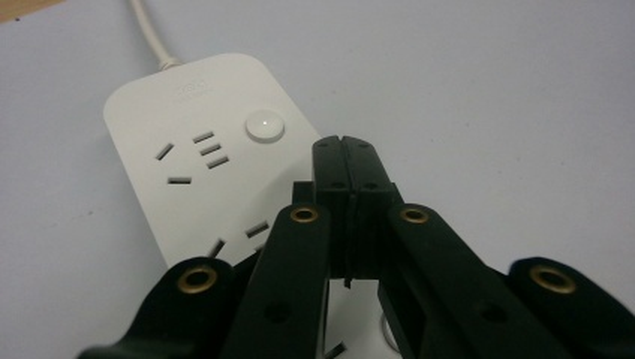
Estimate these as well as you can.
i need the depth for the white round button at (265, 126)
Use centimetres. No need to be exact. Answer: The z-distance from the camera to the white round button at (265, 126) is 12 centimetres.
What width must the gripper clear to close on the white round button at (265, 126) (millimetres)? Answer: The true width of the white round button at (265, 126) is 14 millimetres.
